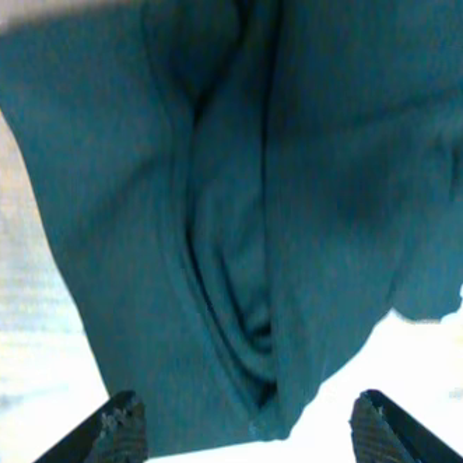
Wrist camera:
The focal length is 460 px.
Which way should the end effector shift to line up with the garment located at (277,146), left or right?
A. right B. left
A. right
How far do you have to raise or lower the gripper, in its own frame, to point straight at the garment?
A. down 3.1 centimeters B. up 3.1 centimeters
B. up 3.1 centimeters
Given the gripper's current pointing direction, how far ahead of the fingertips is the garment?
A. 10.9 centimeters B. 2.3 centimeters C. 5.0 centimeters
A. 10.9 centimeters
